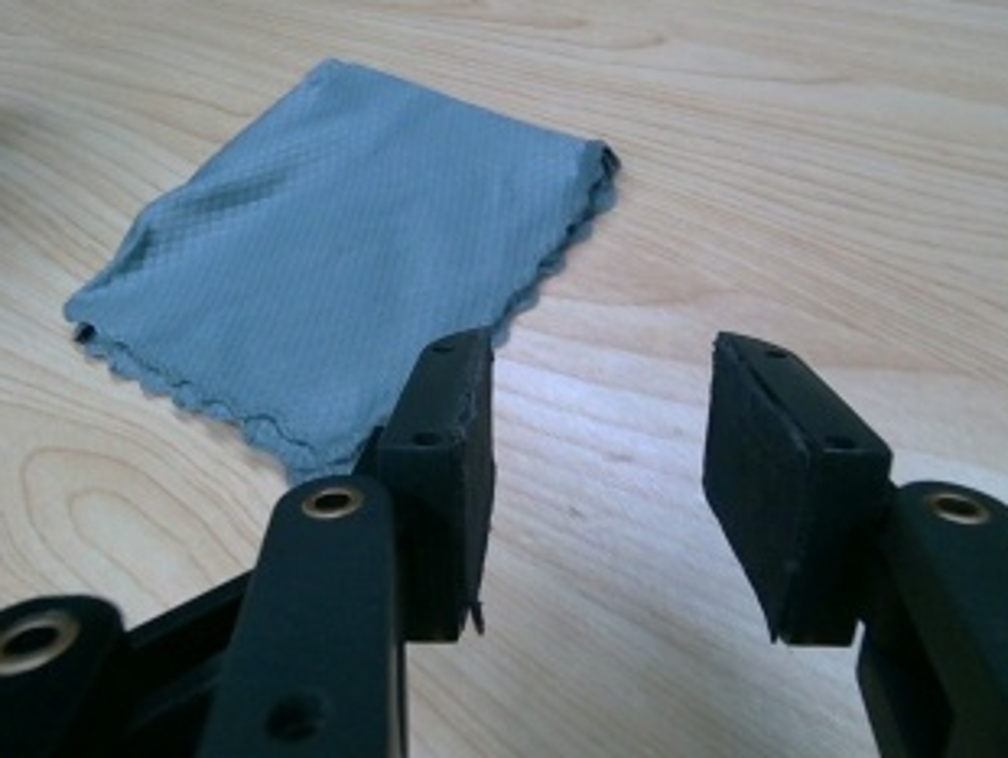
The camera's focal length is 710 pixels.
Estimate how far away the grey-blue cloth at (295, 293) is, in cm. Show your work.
Real size ≈ 12.6 cm
Edge pixels: (177, 401), (492, 114)
Size in pixels = √((492 − 177)² + (401 − 114)²) = 426 px
Depth = focal length × real size ÷ size in pixels = 710 × 12.6 ÷ 426 = 21.0 cm
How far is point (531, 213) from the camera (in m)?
0.201
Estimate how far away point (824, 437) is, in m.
0.067
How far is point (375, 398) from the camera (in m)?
0.173
